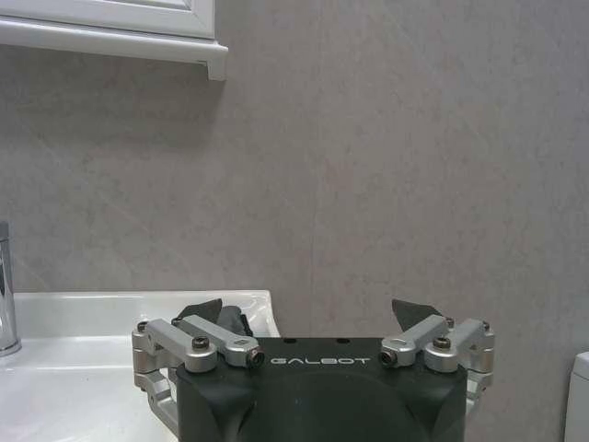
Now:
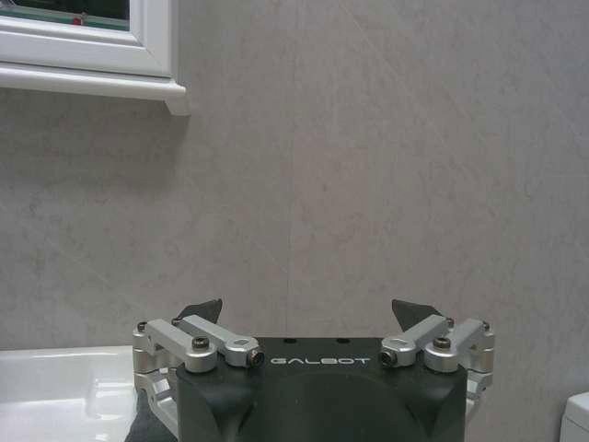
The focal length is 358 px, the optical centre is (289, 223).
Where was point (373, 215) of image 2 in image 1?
[392, 175]
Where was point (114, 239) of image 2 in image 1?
[156, 193]
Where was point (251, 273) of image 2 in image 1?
[280, 228]
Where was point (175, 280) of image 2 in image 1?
[210, 232]
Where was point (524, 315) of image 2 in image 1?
[534, 275]
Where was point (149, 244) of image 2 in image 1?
[188, 198]
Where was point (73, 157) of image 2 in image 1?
[121, 117]
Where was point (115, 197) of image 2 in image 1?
[158, 154]
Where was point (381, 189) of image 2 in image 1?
[400, 151]
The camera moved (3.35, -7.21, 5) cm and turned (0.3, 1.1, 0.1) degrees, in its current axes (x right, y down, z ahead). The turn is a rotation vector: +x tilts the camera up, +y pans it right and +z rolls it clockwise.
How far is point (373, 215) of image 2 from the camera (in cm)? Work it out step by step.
In image 1: (392, 175)
Lens distortion: small
Corrected for the turn = (392, 175) rotated by (-0.3, -1.1, -0.1) degrees = (384, 177)
Parallax in y = 177 - 215 = -38 px
Pixels from centre = 177 - 223 = -46 px
Depth = (focal length × move down - pixels from centre × move ahead) / parallax = (358 × (-7.21) - (-46) × 5) / (-38) = (-2581.18 - (-230)) / (-38) = -2351.18 / (-38) = 61.9 cm
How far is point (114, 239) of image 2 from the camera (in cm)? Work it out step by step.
In image 1: (156, 193)
Lens distortion: small
Corrected for the turn = (156, 193) rotated by (-0.3, -1.1, -0.1) degrees = (148, 195)
Parallax in y = 195 - 239 = -44 px
Pixels from centre = 195 - 223 = -28 px
Depth = (focal length × move down - pixels from centre × move ahead) / parallax = (358 × (-7.21) - (-28) × 5) / (-44) = (-2581.18 - (-140)) / (-44) = -2441.18 / (-44) = 55.5 cm
